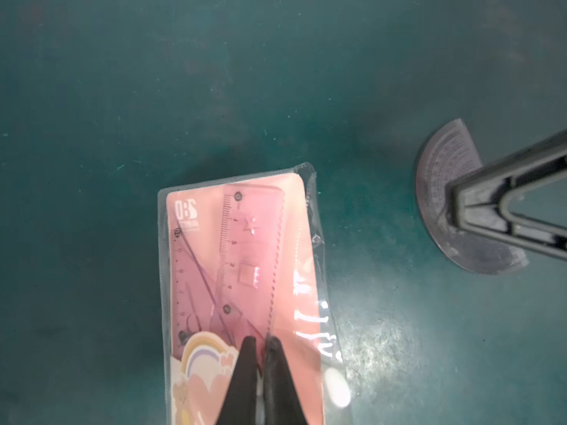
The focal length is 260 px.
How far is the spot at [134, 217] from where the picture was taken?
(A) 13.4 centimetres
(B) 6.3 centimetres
(A) 13.4 centimetres
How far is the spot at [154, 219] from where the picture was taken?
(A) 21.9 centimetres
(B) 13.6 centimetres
(B) 13.6 centimetres
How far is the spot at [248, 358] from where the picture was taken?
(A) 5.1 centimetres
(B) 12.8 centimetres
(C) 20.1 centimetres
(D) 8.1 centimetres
(D) 8.1 centimetres
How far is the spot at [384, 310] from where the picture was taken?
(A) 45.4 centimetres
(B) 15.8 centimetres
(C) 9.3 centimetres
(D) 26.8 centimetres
(B) 15.8 centimetres
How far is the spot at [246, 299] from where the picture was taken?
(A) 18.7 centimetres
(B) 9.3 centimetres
(B) 9.3 centimetres
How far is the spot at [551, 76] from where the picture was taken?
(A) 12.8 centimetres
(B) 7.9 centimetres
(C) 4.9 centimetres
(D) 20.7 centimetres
(D) 20.7 centimetres
